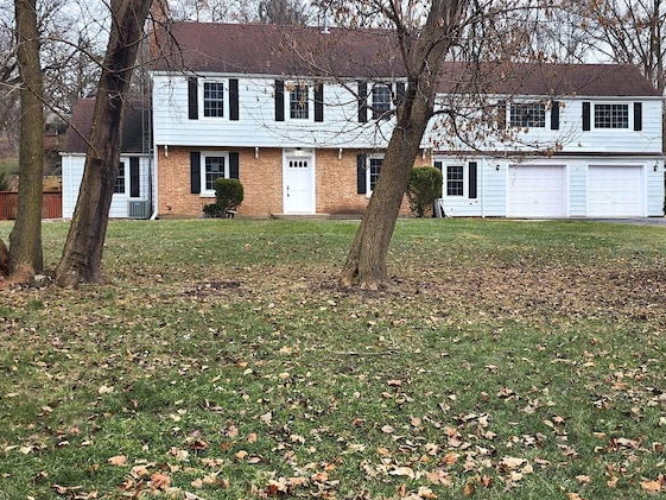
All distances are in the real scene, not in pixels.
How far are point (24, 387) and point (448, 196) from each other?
2264 centimetres

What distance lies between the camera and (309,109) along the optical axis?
2504 cm

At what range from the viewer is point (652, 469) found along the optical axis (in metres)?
4.57

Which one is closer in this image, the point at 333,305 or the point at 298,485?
the point at 298,485

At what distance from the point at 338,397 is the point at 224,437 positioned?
1.12 m

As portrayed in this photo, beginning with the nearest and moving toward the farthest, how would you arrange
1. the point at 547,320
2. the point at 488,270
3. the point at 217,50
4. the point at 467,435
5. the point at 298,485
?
the point at 298,485 < the point at 467,435 < the point at 547,320 < the point at 488,270 < the point at 217,50

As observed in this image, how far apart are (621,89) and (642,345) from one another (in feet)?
75.3

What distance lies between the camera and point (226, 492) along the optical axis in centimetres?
418

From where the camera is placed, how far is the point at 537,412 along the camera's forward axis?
18.1 feet

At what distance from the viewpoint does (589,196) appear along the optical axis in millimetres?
28015

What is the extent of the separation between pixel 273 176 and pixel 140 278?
15251 mm

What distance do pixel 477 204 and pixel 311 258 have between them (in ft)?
50.8

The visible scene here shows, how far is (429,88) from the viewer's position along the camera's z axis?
9161mm

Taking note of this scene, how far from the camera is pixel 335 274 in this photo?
35.9 feet

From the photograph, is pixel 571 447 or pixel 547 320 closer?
pixel 571 447

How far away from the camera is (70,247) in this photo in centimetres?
957

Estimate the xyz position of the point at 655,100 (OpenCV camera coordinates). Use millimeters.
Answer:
(12316, -5705, 27804)

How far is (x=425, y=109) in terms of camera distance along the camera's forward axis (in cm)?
968

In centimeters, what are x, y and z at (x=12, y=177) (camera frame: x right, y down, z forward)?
(-1759, -397, 3978)

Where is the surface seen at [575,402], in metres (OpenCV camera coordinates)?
(1.90, 1.19, 5.72)

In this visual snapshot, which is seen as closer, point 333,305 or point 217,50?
point 333,305

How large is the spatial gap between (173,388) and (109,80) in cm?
523

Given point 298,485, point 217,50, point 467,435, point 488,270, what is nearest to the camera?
point 298,485
